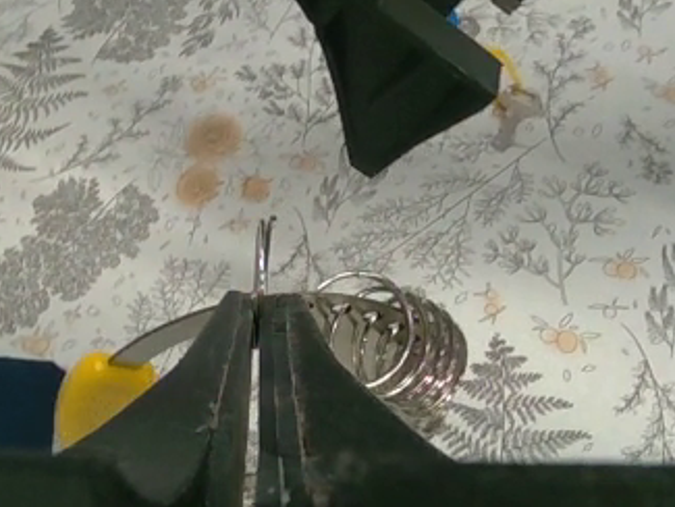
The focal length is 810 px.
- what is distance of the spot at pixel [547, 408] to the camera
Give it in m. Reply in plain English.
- The spot at pixel [547, 408] lies at roughly 0.431 metres from the camera.
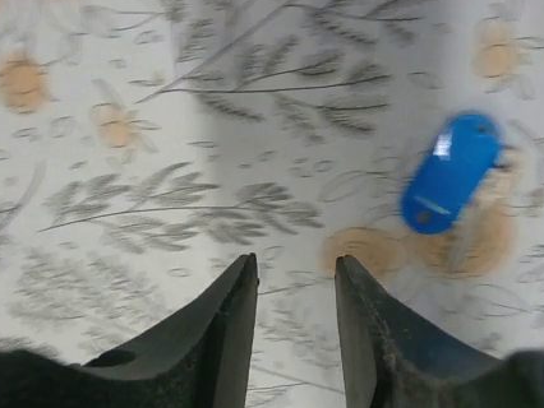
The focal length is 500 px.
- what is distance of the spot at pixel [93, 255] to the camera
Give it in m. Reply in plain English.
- The spot at pixel [93, 255] lies at roughly 0.212 metres from the camera.
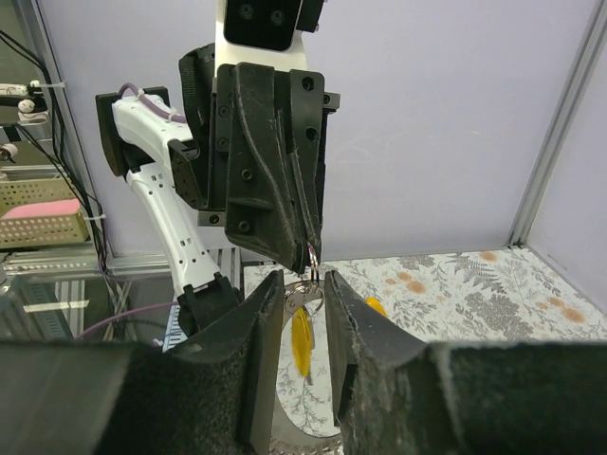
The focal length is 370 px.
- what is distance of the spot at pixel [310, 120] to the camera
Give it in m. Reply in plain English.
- The spot at pixel [310, 120] lies at roughly 0.202 metres from the camera.
